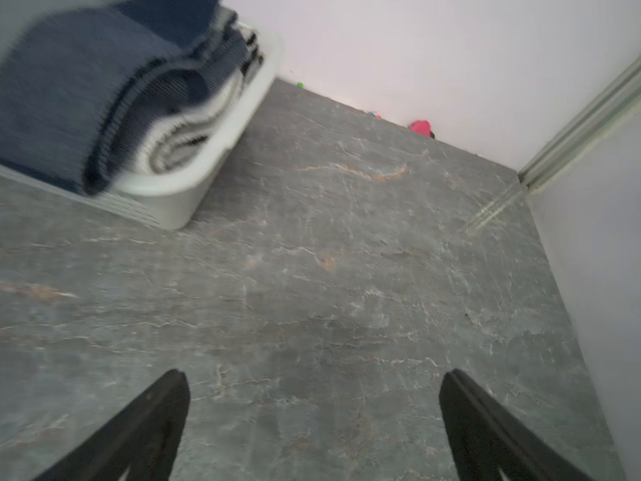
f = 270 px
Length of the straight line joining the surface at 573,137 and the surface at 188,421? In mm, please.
Roughly 575 mm

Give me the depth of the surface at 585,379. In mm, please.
Roughly 307 mm

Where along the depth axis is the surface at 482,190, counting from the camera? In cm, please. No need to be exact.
Roughly 45 cm

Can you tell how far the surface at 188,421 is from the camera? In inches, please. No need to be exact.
Roughly 7 in

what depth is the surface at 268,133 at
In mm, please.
Roughly 380 mm

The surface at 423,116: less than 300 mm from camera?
No

